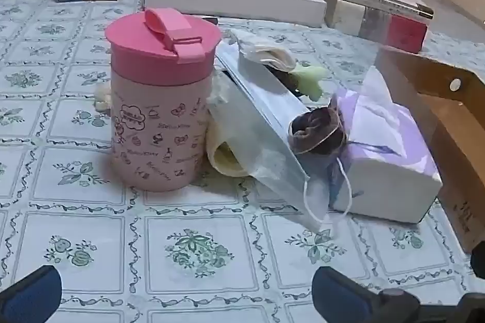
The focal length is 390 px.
A grasp on the pink cup requires a jaw opening of about 8 centimetres.
